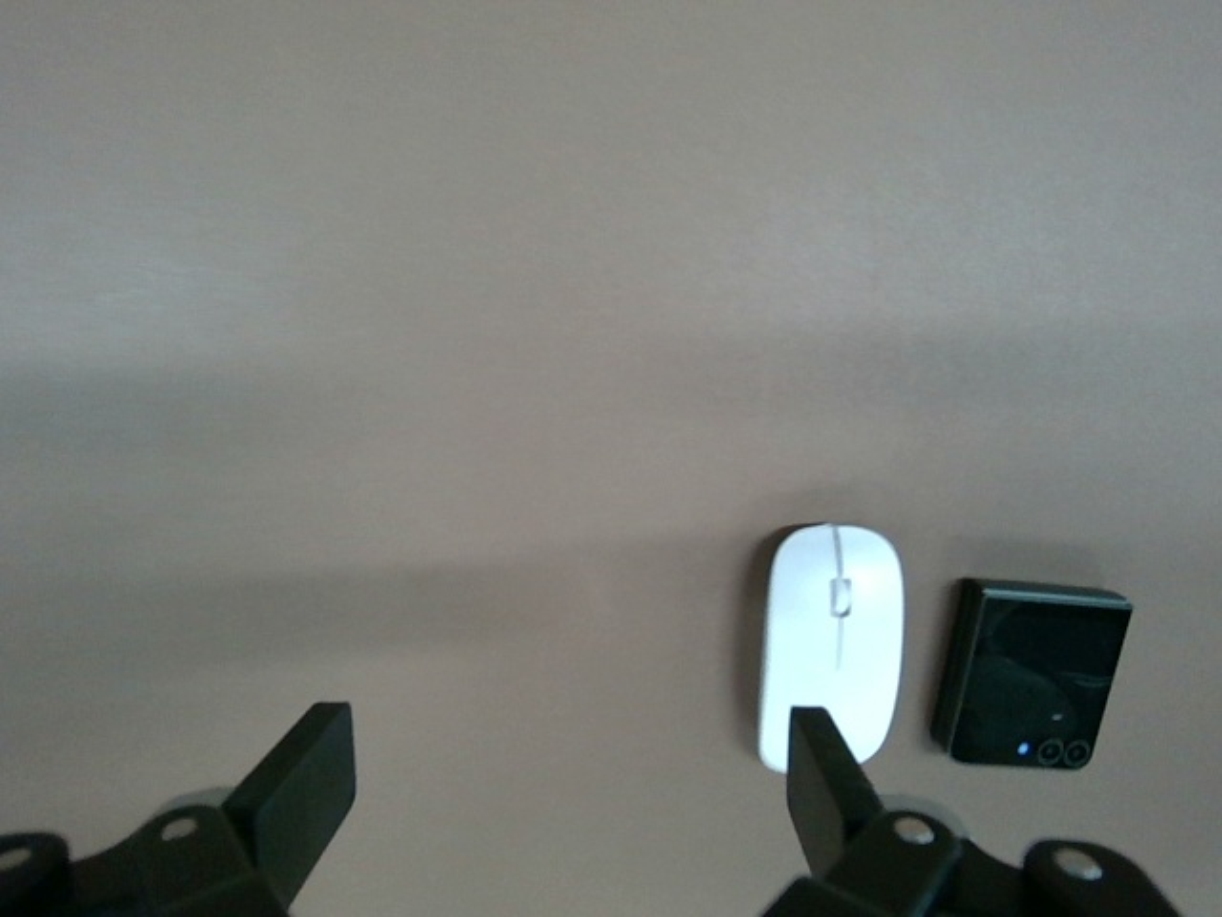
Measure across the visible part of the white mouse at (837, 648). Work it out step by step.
Real size: about 5.6 cm
Edge pixels: (765, 645), (900, 652)
Size in the image = sqrt((900 - 765)^2 + (652 - 645)^2) = 135 px
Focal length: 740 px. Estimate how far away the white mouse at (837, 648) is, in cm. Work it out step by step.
Distance from the camera = focal length * real size / size in the image = 740 * 5.6 / 135 = 30.7 cm
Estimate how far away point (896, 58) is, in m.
0.28
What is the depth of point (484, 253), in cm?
27.8
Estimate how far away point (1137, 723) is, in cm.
34.8
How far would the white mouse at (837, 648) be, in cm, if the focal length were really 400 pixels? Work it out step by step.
Distance from the camera = focal length * real size / size in the image = 400 * 5.6 / 135 = 16.6 cm
